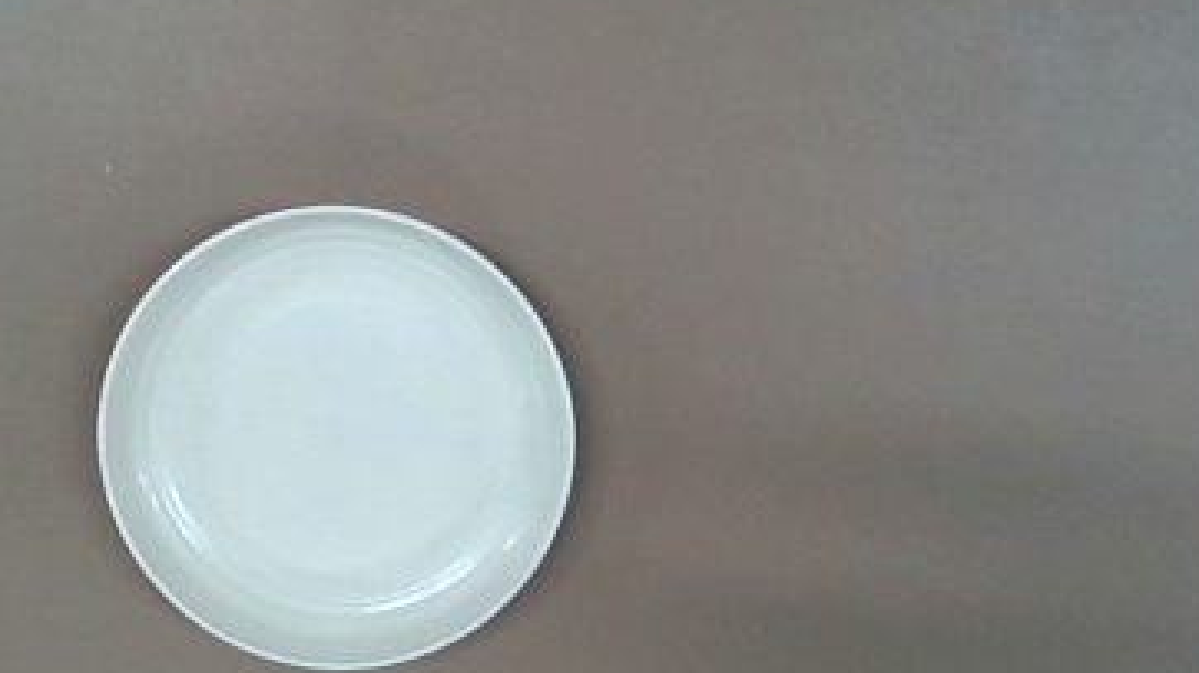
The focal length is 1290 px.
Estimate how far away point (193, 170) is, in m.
0.542
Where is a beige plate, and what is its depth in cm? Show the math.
Position in the image: (336, 435)
Edge pixels: (97, 439), (577, 439)
Size in the image = 577 − 97 = 480 px
Real size ≈ 20.2 cm
Distance = focal length × real size / size in the image = 1290 × 20.2 / 480 = 54.3 cm
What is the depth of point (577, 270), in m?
0.544
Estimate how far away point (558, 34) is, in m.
0.529
